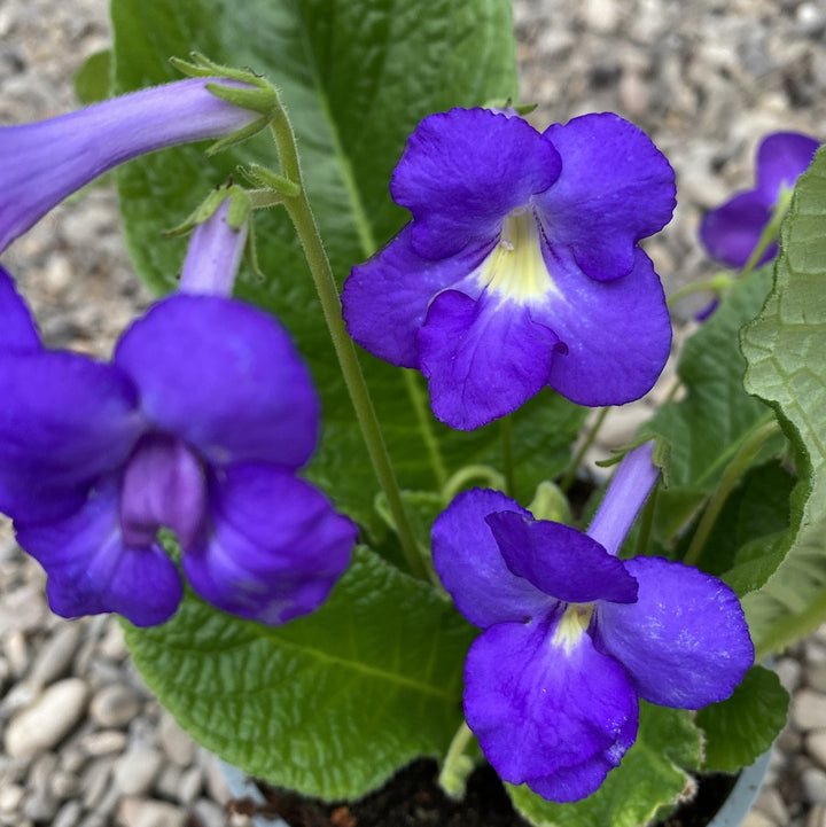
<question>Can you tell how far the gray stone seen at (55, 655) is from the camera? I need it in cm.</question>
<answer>31.0 centimeters</answer>
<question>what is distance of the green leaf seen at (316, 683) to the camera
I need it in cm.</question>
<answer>22.2 centimeters</answer>
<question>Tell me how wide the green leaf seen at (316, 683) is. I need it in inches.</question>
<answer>1.7 inches</answer>
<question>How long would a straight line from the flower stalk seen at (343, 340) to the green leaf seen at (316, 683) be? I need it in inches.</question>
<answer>2.3 inches</answer>
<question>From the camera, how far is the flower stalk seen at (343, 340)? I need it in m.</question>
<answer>0.186 meters</answer>
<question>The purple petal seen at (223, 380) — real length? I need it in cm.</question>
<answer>2.0 centimeters</answer>
